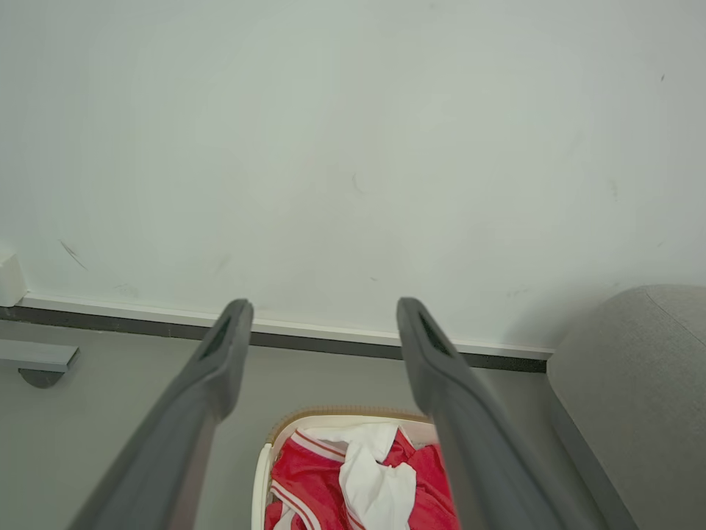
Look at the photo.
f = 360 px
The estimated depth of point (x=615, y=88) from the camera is 22 inches.
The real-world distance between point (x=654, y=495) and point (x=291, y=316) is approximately 24 inches.
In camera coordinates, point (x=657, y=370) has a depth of 20 inches.
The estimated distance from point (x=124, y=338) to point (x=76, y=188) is 12 inches.
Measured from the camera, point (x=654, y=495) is 19 inches away.
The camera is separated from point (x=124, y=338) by 26 inches.
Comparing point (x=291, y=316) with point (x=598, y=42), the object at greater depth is point (x=291, y=316).
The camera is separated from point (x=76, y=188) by 21 inches.
